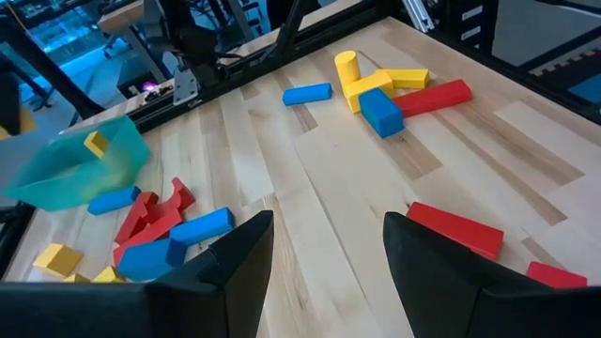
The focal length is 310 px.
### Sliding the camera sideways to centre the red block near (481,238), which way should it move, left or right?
right

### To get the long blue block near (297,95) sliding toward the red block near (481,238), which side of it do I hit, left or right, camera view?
left

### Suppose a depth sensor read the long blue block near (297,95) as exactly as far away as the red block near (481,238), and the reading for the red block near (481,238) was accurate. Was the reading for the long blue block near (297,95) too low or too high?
too low

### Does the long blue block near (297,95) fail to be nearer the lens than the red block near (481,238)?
yes

